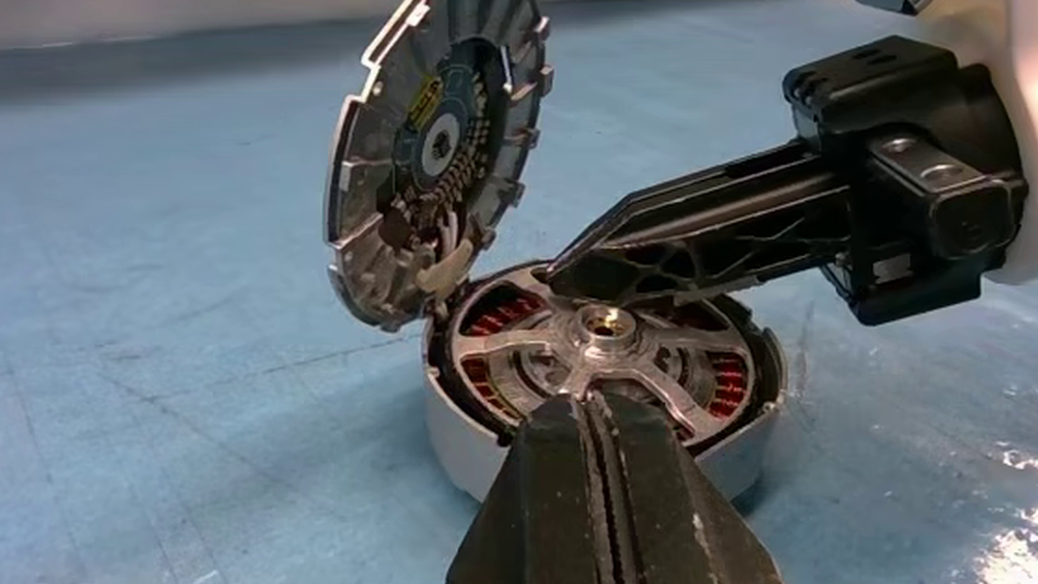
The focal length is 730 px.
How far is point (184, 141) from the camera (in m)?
0.351
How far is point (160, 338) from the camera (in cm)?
22.2
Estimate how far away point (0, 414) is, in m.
0.191
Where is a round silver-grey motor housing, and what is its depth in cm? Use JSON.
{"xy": [510, 345], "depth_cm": 17.7}
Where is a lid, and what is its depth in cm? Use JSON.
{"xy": [436, 138], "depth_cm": 15.6}
